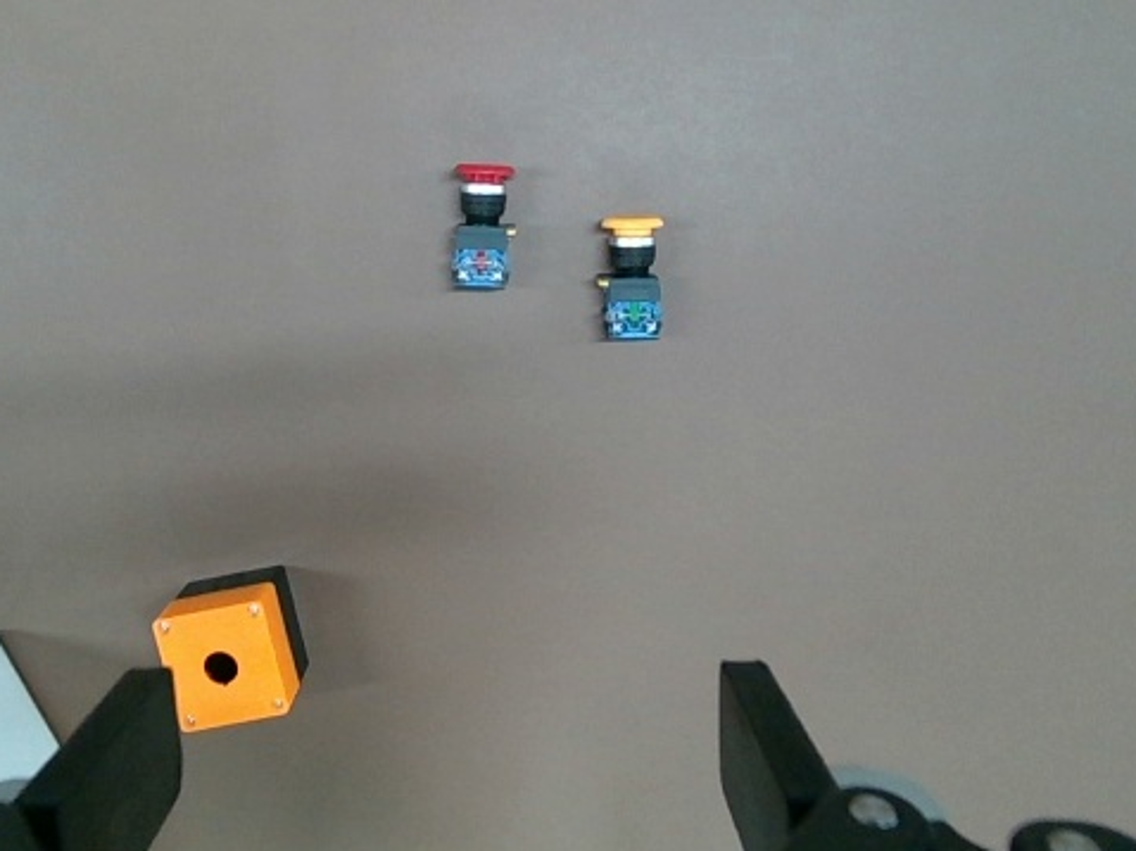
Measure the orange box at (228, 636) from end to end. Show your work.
Real size ≈ 9.4 cm
Opposite edges: (215, 579), (247, 720)
Size in pixels = √((247 − 215)² + (720 − 579)²) = 145 px
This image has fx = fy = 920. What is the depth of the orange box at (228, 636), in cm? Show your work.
Distance = focal length × real size / size in pixels = 920 × 9.4 / 145 = 59.6 cm
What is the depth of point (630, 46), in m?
0.583
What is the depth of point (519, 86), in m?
0.587
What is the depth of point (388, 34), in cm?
58.2
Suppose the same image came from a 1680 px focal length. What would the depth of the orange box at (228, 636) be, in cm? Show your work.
Distance = focal length × real size / size in pixels = 1680 × 9.4 / 145 = 108.9 cm
